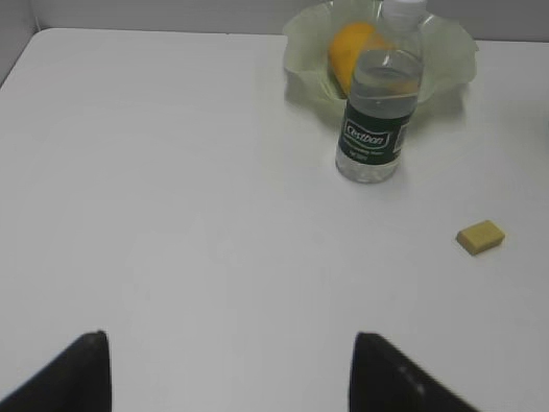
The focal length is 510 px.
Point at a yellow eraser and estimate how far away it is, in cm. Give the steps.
Position in the image: (484, 235)
Edge pixels: (461, 245), (498, 229)
Size in the image = √((498 − 461)² + (245 − 229)²) = 40 px
Actual size ≈ 3.3 cm
Distance = focal length × actual size ÷ size in the image = 510 × 3.3 ÷ 40 = 42.1 cm
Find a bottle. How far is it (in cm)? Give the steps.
Position in the image: (389, 65)
Edge pixels: (352, 82), (417, 96)
Size in the image = √((417 − 352)² + (96 − 82)²) = 66 px
Actual size ≈ 5.5 cm
Distance = focal length × actual size ÷ size in the image = 510 × 5.5 ÷ 66 = 42.5 cm
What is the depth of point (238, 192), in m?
0.489
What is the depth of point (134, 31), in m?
0.695
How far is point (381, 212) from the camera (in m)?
0.469
